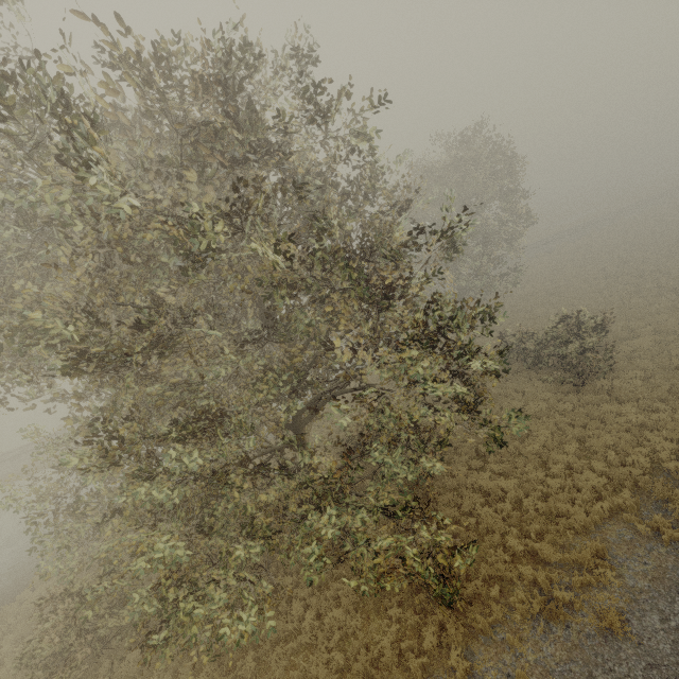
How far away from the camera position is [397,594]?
35.0ft

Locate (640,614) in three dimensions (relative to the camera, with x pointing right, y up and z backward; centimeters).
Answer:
(754, -691, -852)

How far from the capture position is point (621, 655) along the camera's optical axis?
313 inches

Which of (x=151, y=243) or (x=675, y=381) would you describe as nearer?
(x=151, y=243)

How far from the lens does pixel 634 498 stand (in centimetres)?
1128

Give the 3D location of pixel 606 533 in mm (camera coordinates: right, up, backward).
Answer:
(8258, -5993, -10508)

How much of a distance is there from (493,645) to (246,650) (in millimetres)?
7198

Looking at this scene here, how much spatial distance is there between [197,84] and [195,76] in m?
0.12

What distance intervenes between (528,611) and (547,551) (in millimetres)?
1793

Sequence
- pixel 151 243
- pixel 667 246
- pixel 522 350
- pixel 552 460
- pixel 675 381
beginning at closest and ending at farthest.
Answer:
pixel 151 243, pixel 552 460, pixel 675 381, pixel 522 350, pixel 667 246

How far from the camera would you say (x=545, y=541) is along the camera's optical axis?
10.6 meters

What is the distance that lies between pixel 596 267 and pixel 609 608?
99.4ft

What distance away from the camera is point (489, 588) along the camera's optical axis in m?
9.88

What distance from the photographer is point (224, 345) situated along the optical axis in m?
8.66

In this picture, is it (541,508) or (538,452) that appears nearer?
(541,508)

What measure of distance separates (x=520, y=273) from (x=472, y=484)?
17.6 meters

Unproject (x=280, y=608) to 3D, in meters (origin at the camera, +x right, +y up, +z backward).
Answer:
(-1.89, -8.64, -10.91)

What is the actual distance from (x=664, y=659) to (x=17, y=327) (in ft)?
49.1

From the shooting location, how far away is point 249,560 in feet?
38.1

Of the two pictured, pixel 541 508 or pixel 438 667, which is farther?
pixel 541 508

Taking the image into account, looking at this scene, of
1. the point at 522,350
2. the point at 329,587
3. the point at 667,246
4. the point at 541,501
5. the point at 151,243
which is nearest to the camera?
the point at 151,243

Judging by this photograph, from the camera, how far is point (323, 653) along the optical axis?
979 centimetres
